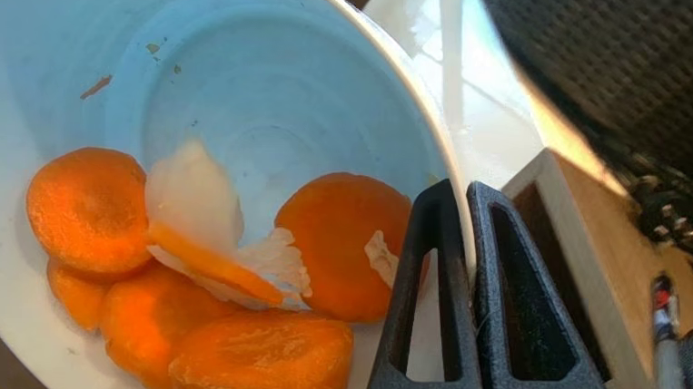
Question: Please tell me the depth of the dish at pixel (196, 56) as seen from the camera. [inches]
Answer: Roughly 6.5 inches from the viewpoint.

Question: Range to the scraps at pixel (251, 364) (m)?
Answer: I'd say 0.147 metres.

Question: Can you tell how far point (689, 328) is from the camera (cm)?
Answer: About 33.0 centimetres.

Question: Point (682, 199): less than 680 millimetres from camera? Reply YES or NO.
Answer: YES.

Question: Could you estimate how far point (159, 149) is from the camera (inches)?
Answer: Looks like 7.1 inches.

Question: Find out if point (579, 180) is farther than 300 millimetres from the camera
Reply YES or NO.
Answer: YES.

